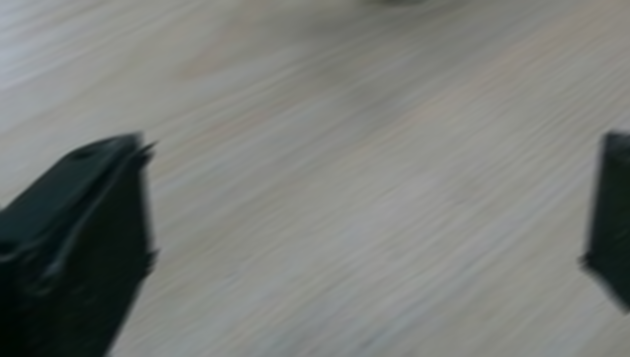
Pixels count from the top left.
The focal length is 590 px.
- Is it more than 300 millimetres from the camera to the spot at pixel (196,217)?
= No
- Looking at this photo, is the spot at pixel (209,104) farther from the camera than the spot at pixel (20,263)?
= Yes
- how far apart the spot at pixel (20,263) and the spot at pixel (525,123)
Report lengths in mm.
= 150
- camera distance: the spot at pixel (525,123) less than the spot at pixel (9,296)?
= No
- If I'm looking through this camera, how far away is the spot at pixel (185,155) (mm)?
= 164
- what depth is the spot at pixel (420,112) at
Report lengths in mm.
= 177
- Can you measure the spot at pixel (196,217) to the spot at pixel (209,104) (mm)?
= 39
